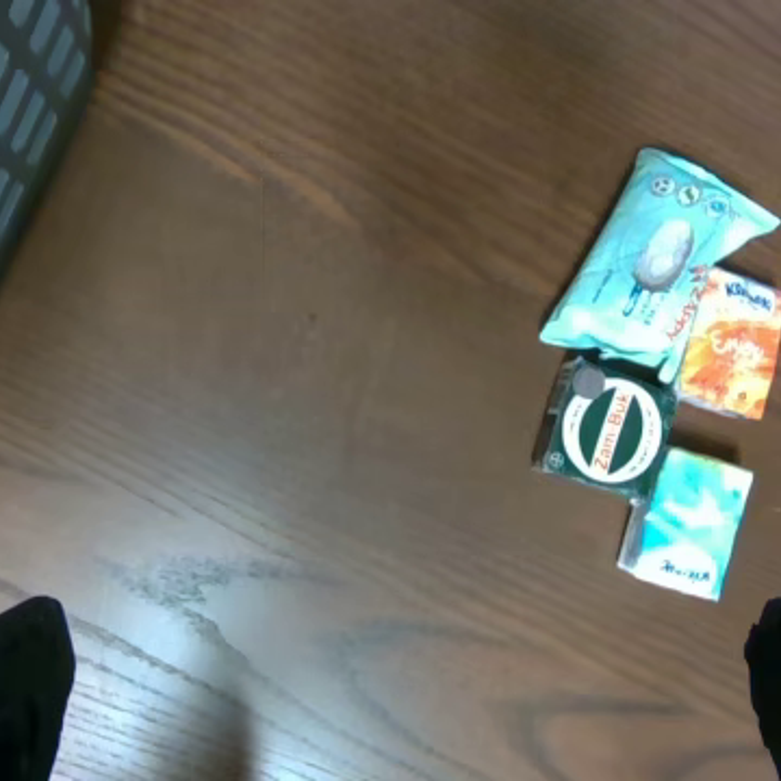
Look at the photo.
how long is the small orange packet
It measures roughly 75 mm.

From this photo, how wide is the small orange packet?
49 mm wide.

